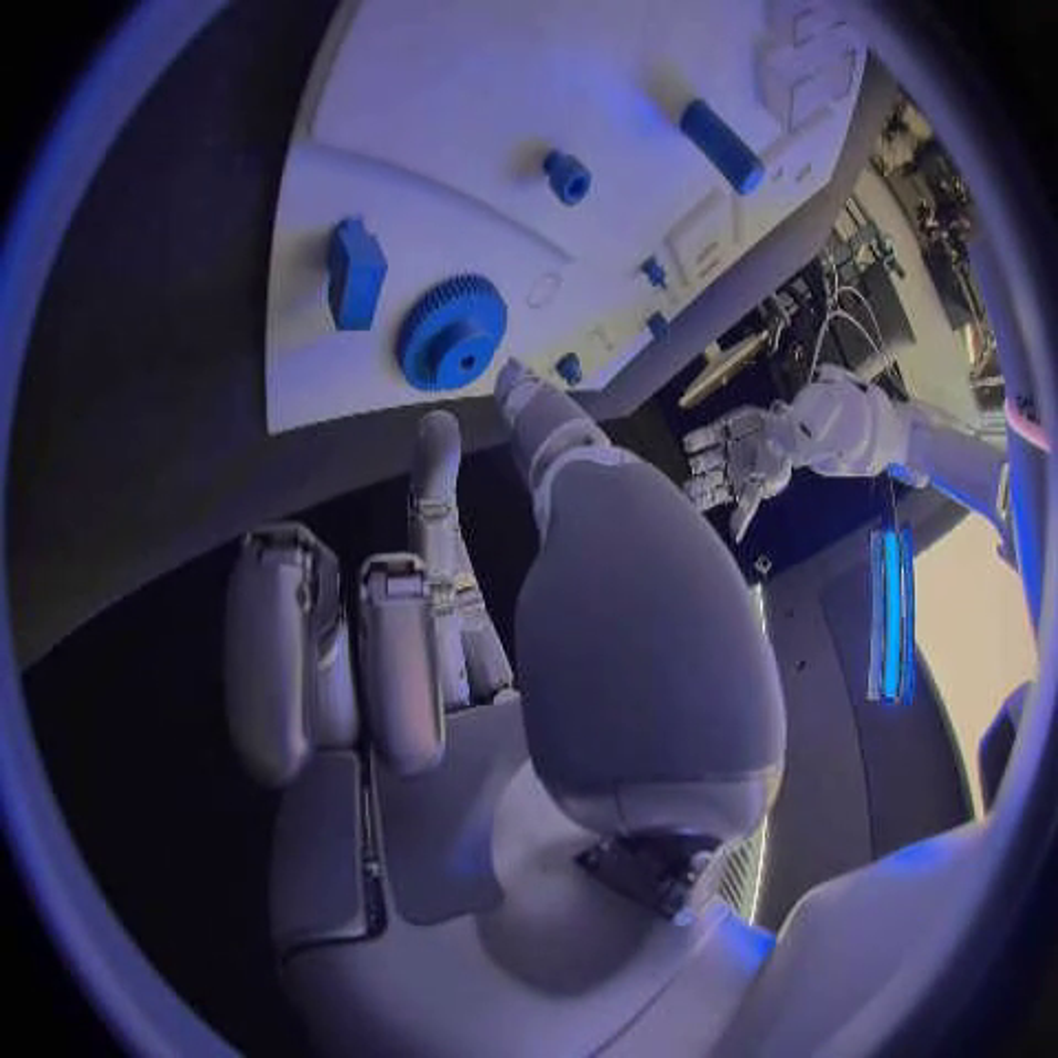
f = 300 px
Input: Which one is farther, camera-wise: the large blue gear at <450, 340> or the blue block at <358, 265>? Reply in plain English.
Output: The large blue gear is farther.
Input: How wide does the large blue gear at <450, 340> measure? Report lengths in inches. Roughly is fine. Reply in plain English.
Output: Just about 2 in.
